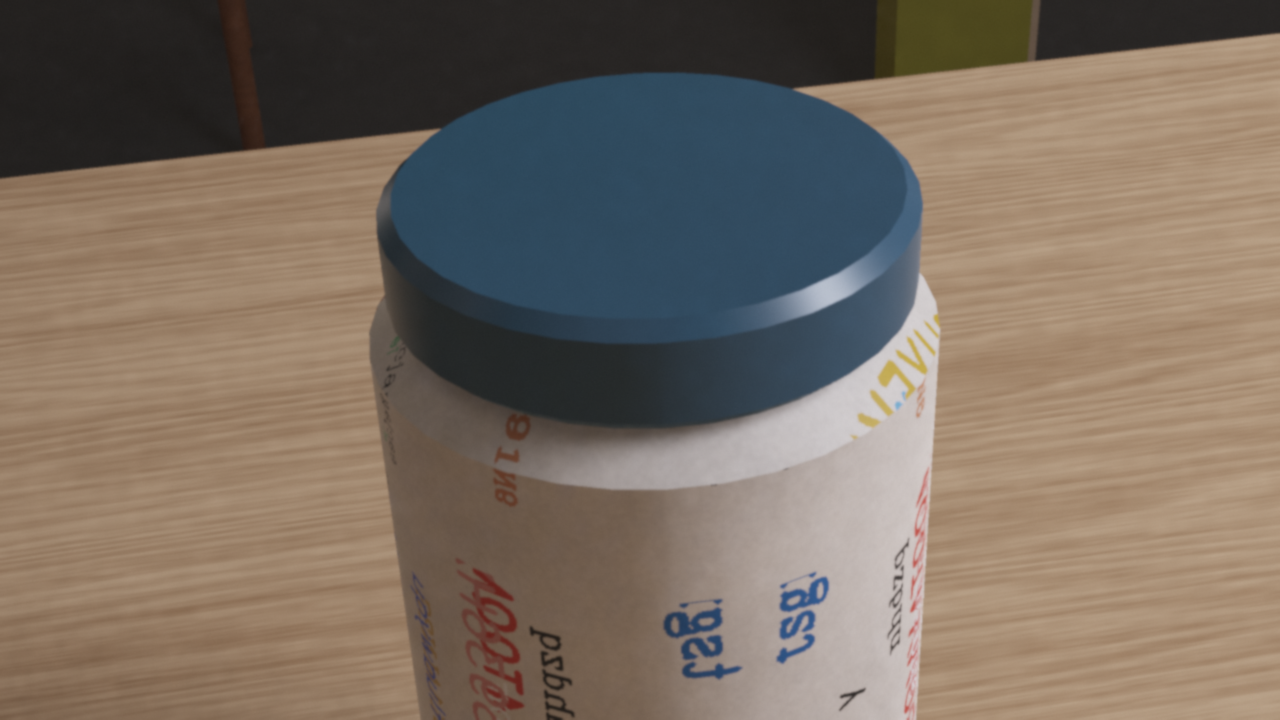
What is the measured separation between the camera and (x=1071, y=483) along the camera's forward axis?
408 millimetres

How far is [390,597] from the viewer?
385 mm

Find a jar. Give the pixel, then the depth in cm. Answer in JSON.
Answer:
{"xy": [658, 406], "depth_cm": 20.9}

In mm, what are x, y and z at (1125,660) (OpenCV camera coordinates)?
(95, 59, 361)

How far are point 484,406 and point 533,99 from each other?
0.175 ft

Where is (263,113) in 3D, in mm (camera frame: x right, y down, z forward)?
(-501, -328, 2458)

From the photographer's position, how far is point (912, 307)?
22.8 cm

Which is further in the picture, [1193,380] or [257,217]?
[257,217]

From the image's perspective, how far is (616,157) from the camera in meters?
0.24

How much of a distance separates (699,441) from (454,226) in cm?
4.0

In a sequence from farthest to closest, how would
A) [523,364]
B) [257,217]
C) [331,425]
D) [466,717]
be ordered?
[257,217] > [331,425] > [466,717] > [523,364]

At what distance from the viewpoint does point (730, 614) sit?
22.3cm

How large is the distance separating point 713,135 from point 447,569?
0.07 m

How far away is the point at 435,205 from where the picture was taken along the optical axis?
22.8cm

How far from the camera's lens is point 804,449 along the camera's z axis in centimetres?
21.5

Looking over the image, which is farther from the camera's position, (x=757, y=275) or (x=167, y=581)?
(x=167, y=581)

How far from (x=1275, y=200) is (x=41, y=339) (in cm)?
33.3

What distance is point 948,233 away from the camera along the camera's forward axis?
50.2 cm
